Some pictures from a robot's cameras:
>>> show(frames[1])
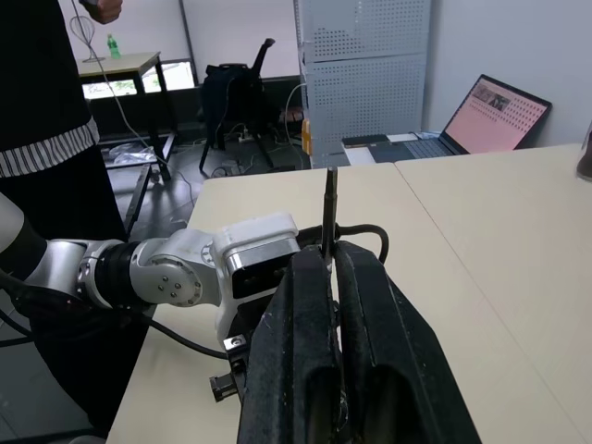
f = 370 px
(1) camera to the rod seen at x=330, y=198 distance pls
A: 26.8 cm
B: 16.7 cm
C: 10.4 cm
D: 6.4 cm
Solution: C: 10.4 cm
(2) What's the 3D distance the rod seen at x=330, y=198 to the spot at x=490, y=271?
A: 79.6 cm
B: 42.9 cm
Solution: B: 42.9 cm
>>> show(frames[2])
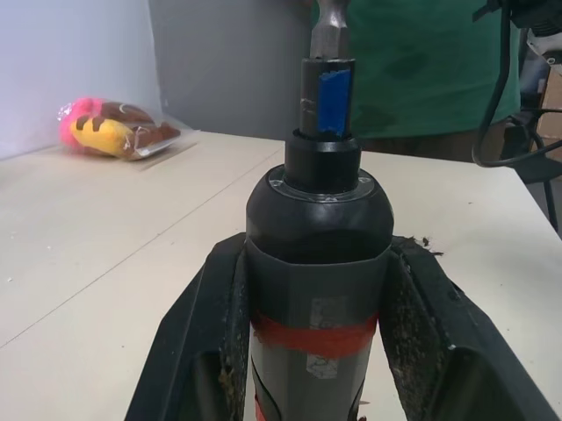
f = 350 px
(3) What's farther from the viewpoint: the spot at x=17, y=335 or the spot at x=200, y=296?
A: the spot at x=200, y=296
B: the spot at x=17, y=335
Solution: B: the spot at x=17, y=335
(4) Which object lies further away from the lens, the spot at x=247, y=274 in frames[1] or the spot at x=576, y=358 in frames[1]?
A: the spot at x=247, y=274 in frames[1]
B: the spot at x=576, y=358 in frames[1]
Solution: B: the spot at x=576, y=358 in frames[1]
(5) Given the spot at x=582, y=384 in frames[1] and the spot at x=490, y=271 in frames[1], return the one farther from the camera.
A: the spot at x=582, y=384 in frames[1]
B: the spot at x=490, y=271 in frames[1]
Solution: B: the spot at x=490, y=271 in frames[1]
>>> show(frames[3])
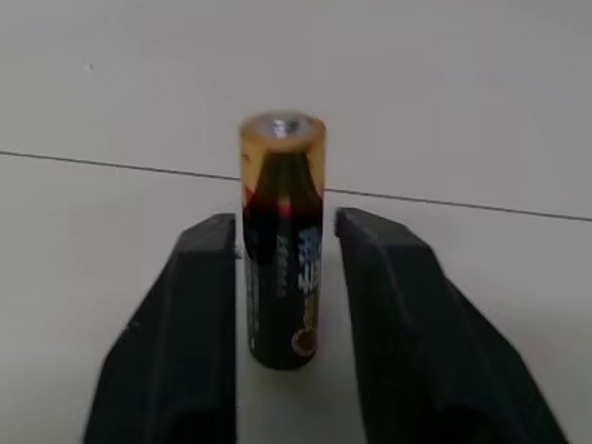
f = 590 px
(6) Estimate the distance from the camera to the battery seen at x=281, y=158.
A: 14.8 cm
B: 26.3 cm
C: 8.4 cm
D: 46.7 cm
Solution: C: 8.4 cm
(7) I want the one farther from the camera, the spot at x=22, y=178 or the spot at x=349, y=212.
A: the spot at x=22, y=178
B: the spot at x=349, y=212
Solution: A: the spot at x=22, y=178
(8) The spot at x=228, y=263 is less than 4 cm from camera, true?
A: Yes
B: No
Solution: B: No
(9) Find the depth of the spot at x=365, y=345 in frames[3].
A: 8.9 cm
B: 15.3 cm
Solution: A: 8.9 cm
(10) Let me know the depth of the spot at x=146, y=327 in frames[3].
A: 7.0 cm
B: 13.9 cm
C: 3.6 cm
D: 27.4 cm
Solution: A: 7.0 cm
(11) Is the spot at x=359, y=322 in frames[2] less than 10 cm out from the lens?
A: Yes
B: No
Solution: A: Yes
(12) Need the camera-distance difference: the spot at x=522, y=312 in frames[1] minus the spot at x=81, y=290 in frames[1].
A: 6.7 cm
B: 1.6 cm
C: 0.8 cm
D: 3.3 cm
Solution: A: 6.7 cm
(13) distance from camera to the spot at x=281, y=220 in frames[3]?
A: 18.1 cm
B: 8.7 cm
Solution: B: 8.7 cm
